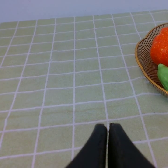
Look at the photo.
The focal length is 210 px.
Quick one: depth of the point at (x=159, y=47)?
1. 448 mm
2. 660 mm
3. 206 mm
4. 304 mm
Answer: 4.
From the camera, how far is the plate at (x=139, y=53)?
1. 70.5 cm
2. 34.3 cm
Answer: 2.
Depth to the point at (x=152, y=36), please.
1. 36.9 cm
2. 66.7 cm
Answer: 1.
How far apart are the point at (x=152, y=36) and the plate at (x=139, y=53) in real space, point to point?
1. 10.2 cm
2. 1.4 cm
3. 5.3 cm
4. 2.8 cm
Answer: 3.
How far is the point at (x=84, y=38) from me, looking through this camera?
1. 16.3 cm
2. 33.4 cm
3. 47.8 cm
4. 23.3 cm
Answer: 3.
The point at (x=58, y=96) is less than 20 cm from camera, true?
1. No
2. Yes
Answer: 1.
